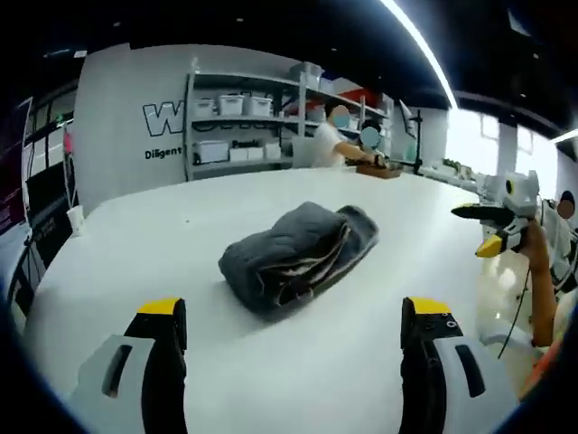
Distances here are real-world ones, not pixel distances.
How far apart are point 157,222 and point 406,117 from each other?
7.111 feet

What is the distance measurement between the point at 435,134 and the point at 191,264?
628.9 cm

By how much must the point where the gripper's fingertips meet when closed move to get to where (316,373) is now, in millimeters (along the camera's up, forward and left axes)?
(-100, 13, -26)

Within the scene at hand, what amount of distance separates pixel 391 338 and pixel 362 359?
0.045m

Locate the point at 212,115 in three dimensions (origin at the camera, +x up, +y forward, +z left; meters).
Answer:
(1.205, 1.910, 0.950)

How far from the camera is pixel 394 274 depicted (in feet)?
0.904

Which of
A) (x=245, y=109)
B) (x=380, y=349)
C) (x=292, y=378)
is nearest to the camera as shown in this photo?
(x=292, y=378)

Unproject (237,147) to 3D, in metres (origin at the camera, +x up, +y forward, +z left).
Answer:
(1.030, 2.657, 0.830)

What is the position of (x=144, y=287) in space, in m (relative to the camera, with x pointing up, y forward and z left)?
(-0.113, 0.222, 0.237)

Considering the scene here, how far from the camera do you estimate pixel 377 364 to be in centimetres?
13.7

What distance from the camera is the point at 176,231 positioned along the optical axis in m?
0.403

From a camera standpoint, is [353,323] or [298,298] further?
[298,298]

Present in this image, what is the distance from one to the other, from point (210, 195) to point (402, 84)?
199.63 inches

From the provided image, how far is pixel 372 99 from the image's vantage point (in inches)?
164.48

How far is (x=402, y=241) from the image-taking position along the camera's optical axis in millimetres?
377

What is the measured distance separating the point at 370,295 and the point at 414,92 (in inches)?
221.81

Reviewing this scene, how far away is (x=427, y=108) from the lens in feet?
13.178

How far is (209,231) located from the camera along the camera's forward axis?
0.412 metres

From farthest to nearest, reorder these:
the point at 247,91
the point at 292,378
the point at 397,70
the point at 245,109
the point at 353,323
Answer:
the point at 397,70
the point at 247,91
the point at 245,109
the point at 353,323
the point at 292,378

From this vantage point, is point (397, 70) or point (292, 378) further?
point (397, 70)

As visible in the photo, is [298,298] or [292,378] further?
[298,298]

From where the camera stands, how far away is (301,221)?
25.5cm

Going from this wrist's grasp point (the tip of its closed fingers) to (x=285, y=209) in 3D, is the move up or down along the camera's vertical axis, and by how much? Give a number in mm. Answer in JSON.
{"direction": "up", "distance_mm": 72}

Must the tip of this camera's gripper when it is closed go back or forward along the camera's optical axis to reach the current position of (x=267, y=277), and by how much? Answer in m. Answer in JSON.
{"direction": "forward", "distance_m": 0.076}

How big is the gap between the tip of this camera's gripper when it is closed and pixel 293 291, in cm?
10.1

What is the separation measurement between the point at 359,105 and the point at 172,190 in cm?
355.7

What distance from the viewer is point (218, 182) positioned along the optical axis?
0.925 metres
